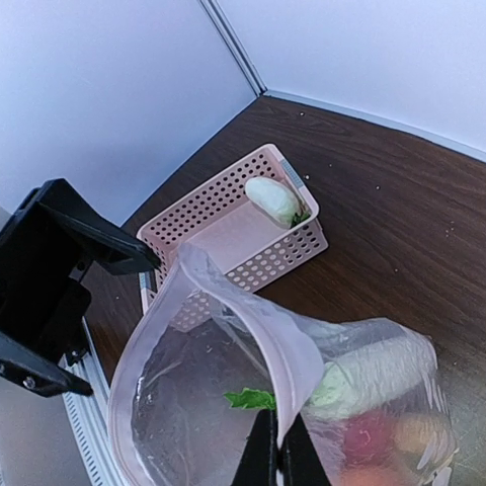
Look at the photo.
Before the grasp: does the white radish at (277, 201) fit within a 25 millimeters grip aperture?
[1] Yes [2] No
2
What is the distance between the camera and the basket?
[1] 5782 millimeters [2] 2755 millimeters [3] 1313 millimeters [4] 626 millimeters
4
